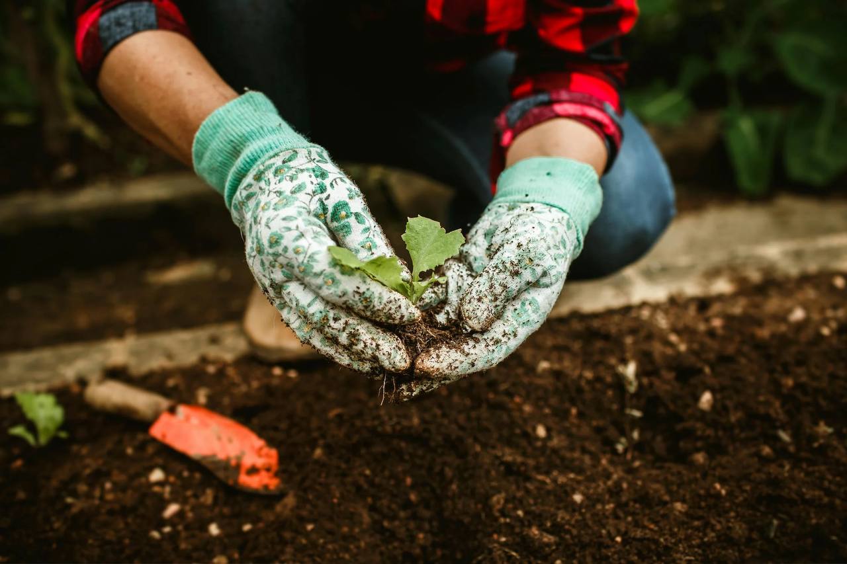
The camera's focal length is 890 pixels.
the plaid sleeve cuff located at (560, 103) est. width: 11 centimetres.
the gardening glove located at (304, 232) width, estimated: 9 centimetres.
closest between the orange hand trowel located at (195, 435) and the teal glove cuff located at (241, 141): The teal glove cuff.
more distant: the plaid sleeve cuff located at (560, 103) or the gardening glove located at (304, 232): The plaid sleeve cuff.
physical length of the gardening glove located at (304, 232): 22 centimetres.
